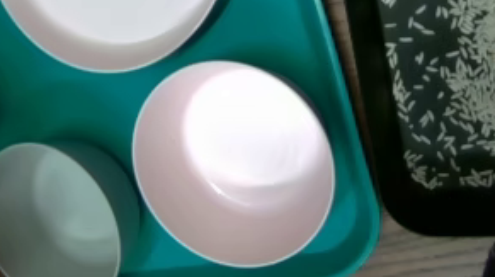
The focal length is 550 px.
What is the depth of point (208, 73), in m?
0.333
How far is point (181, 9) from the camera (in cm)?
34.7
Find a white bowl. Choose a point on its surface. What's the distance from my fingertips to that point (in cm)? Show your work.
Where the fingertips would meet: pixel (213, 269), depth ≈ 9.5 cm
White bowl: pixel (232, 155), depth ≈ 35.0 cm
Forward = object depth - fingertip depth = 35.0 - 9.5 = 25.5 cm
Right of the fingertips ≈ 1.1 cm
Down from the fingertips ≈ 2.1 cm
Total distance = √(forward² + right² + down²) = √(25.5² + 1.1² + 2.1²) = 25.6 cm
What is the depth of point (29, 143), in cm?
39.0
